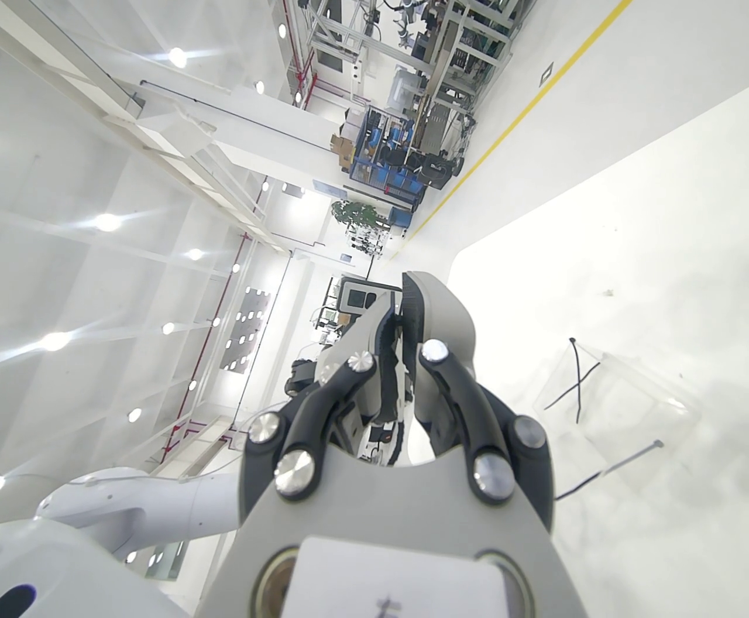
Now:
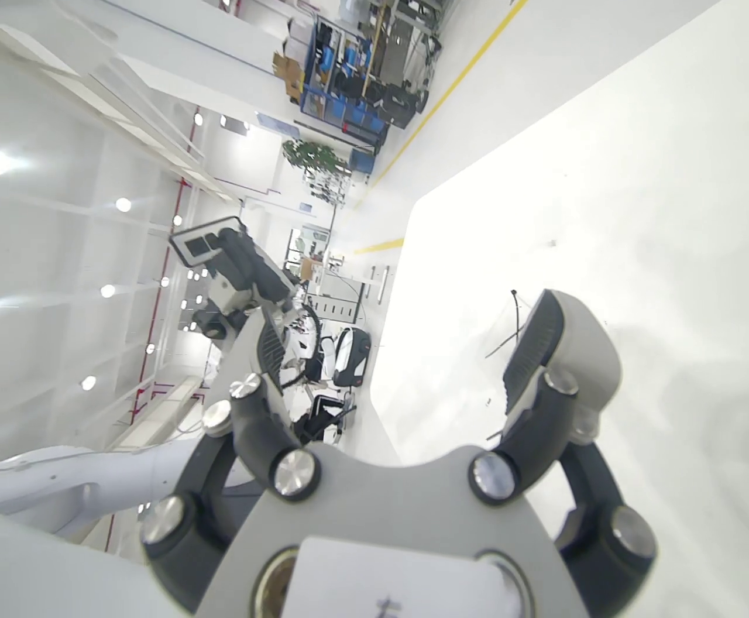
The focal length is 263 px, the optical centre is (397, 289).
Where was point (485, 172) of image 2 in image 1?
[530, 227]
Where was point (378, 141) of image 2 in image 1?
[416, 200]
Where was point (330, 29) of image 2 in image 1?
[379, 115]
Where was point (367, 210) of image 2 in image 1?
[403, 261]
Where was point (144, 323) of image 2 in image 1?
[192, 360]
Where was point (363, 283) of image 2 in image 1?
hidden
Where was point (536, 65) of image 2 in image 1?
[568, 133]
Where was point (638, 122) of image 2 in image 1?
[688, 182]
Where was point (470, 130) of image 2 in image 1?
[505, 189]
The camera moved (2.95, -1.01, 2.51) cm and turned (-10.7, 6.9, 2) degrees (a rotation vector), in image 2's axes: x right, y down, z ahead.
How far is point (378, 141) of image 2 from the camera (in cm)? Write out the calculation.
Same point in image 1: (416, 200)
Lens distortion: small
Without the rotation = (416, 200) rotated by (10.7, -6.9, -2) degrees = (380, 141)
Parallax in x = 380 - 378 = 2 px, too small to triangulate
Estimated depth ≈ 490.1 cm
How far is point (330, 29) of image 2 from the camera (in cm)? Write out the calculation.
Same point in image 1: (379, 115)
Lens distortion: small
Without the rotation = (379, 115) rotated by (10.7, -6.9, -2) degrees = (333, 30)
Parallax in x = 333 - 330 = 3 px, too small to triangulate
Estimated depth ≈ 377.1 cm
